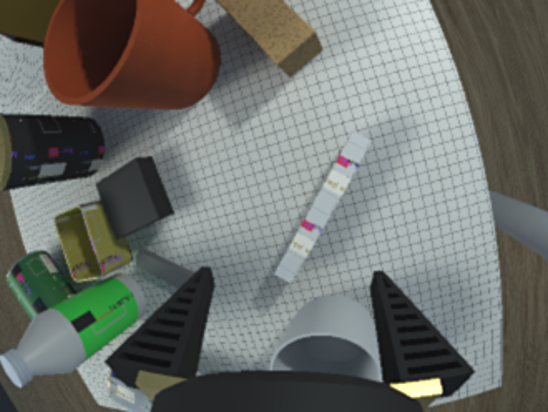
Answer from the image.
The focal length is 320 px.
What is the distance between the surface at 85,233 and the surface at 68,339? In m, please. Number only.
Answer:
0.137
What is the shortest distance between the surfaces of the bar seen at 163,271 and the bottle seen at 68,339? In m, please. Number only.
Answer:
0.026
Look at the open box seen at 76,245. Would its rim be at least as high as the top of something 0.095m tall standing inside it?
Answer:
no
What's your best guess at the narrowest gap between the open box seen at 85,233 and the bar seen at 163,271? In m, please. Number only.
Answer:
0.012
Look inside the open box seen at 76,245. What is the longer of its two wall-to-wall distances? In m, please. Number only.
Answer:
0.069
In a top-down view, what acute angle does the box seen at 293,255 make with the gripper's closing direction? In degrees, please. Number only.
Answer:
63
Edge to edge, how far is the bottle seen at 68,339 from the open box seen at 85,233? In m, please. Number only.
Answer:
0.008
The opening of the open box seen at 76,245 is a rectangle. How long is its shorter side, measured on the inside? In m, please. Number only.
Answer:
0.052
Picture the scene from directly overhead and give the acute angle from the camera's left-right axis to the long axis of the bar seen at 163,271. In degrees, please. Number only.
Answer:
16
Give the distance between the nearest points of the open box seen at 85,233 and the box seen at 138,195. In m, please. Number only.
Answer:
0.007
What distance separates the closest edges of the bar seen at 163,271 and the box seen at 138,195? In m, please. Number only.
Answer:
0.018
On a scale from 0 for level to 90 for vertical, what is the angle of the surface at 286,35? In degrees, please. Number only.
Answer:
0
